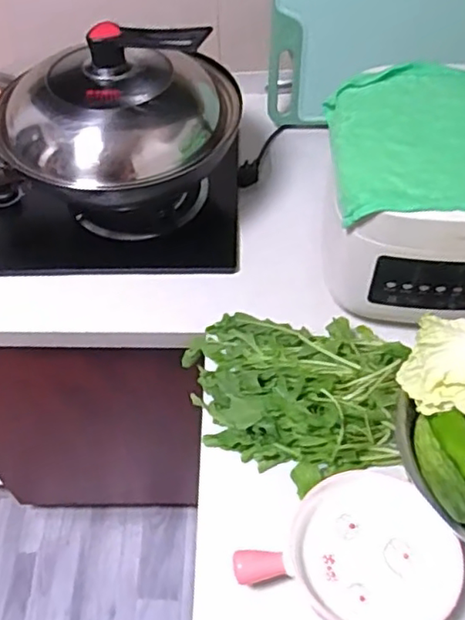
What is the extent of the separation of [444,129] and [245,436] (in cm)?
39.4

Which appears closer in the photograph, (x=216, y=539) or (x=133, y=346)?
(x=216, y=539)

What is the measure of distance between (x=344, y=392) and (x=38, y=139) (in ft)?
1.606

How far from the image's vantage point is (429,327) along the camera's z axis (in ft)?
2.143

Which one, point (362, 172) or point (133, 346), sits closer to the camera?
point (362, 172)

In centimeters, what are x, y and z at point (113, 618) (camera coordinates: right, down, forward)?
(-25.5, 65.7, 125.2)

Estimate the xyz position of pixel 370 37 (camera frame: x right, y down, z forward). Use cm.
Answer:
(19.4, -39.1, 91.8)

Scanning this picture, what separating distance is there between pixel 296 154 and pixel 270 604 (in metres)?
0.639

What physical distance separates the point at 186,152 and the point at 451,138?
301mm

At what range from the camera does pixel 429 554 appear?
0.604 meters

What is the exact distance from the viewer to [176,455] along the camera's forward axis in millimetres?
1127

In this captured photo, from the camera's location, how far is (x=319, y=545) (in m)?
0.606

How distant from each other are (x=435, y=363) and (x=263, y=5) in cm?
75.4

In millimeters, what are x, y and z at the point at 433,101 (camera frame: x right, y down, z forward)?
(221, -232, 719)

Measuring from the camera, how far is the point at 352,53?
93.7 cm

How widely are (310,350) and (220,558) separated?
10.10 inches

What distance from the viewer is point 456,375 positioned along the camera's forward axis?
1.968ft

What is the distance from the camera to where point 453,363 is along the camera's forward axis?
0.601 metres

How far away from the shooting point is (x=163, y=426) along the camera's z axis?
101.5cm

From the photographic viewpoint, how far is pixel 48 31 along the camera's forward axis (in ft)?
3.526
